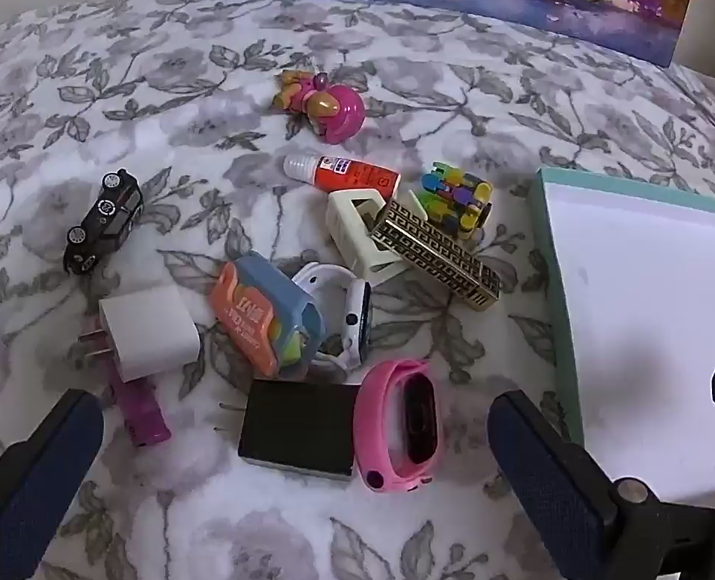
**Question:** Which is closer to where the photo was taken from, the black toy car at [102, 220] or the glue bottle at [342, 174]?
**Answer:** the black toy car

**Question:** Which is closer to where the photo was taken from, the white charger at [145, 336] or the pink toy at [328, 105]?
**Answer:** the white charger

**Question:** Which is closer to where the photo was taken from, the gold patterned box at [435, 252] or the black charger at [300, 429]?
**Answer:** the black charger

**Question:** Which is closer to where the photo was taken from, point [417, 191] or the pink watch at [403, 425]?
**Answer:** the pink watch at [403, 425]

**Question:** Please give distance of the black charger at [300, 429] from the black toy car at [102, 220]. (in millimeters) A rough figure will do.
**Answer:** 167 mm

